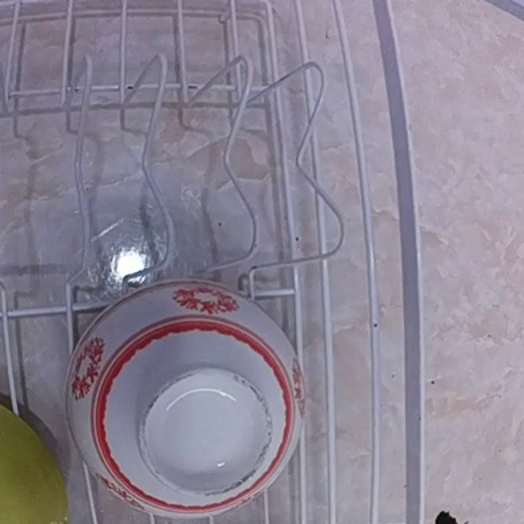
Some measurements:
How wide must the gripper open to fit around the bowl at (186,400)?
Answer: About 10.1 cm.
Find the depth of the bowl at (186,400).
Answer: About 16.2 cm.
